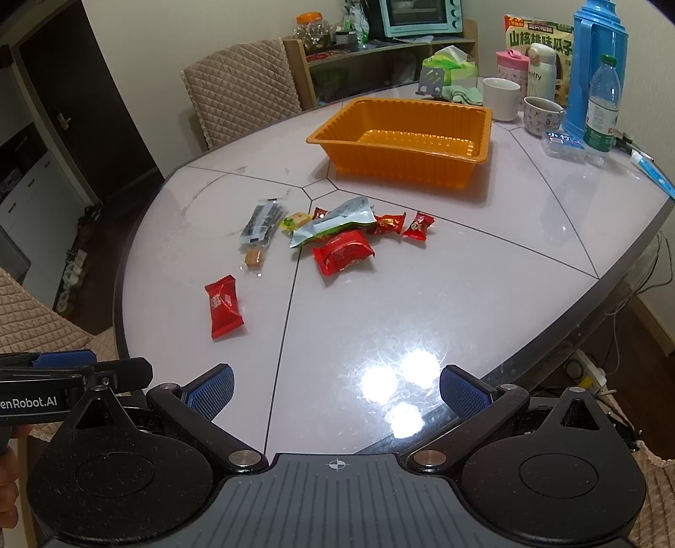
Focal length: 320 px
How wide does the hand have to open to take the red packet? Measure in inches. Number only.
1.3
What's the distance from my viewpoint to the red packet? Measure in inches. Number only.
13.1
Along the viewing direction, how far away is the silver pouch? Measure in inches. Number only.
15.1
